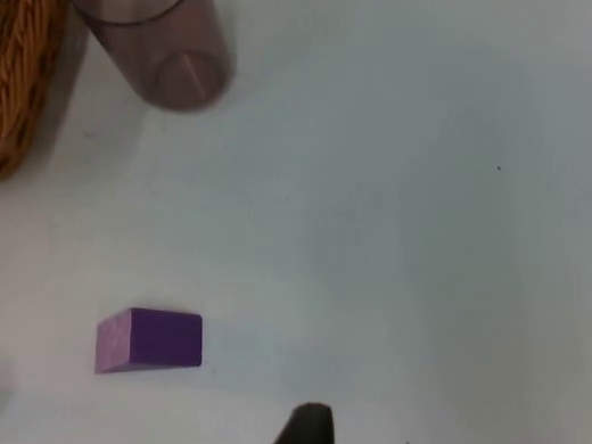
**Question:** Sanity check: how long is the block @ column 138, row 339 really in cm? Roughly is fine. Number only.
**Answer:** 6

**Question:** Along the viewing direction, how far away is the block @ column 138, row 339 in cm? Roughly is fine. Number only.
**Answer:** 36

**Question:** Jaw opening for the block @ column 138, row 339 in cm? Roughly is fine. Number only.
**Answer:** 3

